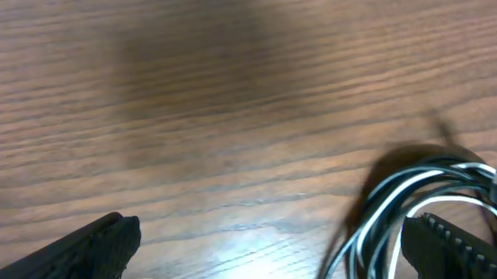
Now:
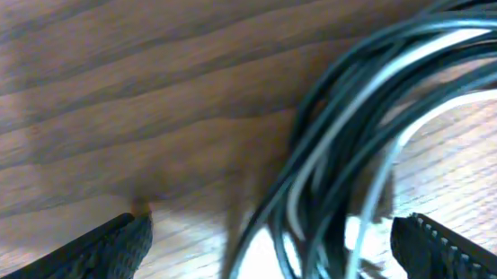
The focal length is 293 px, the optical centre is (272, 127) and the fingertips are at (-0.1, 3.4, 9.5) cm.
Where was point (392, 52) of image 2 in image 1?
[407, 176]
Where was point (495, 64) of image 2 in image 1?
[446, 185]
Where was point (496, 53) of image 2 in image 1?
[448, 180]
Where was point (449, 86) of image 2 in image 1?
[429, 192]
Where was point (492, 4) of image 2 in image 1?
[444, 161]
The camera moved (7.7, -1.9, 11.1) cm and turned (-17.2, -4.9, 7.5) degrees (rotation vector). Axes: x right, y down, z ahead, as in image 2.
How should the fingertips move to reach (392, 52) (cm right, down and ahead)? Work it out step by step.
Same point in image 1: (407, 176)
Lens distortion: too large to triangulate
Depth ≈ 8.0 cm
Right of the camera = (x - centre x) · depth / focal length = (392 - 272) · 8.0 / 293 = 3.3 cm
Down from the camera = (y - centre y) · depth / focal length = (52 - 127) · 8.0 / 293 = -2.0 cm
Offset = (right, down, depth) - fingertips = (3.3, -2.0, 8.0) - (-0.1, 3.4, 9.5) = (3.4, -5.4, -1.5) cm
Between the fingers? no
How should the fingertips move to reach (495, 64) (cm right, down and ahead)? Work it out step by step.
Same point in image 1: (446, 185)
Lens distortion: small, but the shift is too small to rely on once the turn is undone
Depth ≈ 8.1 cm
Right of the camera = (x - centre x) · depth / focal length = (495 - 272) · 8.1 / 293 = 6.2 cm
Down from the camera = (y - centre y) · depth / focal length = (64 - 127) · 8.1 / 293 = -1.7 cm
Offset = (right, down, depth) - fingertips = (6.2, -1.7, 8.1) - (-0.1, 3.4, 9.5) = (6.3, -5.1, -1.4) cm
Between the fingers? no
